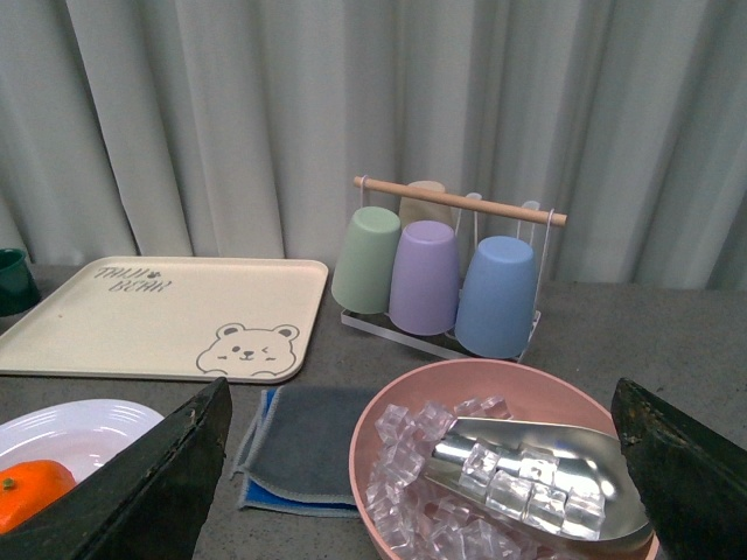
Input: In which direction and by how much should the end effector translate sideways to align with the pink bowl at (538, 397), in cm? Positive means right.
Output: 12.8
Input: What forward distance along the gripper's pointing direction separates the fingertips from the pink bowl, in cm?
Output: 21.1
Input: In the wrist-mounted camera's frame, is an up or a down shift needed to point at the plate at (78, 434)?
Output: down
Input: Right or left: which way to slide the gripper toward the plate at (78, 434)?
Output: left
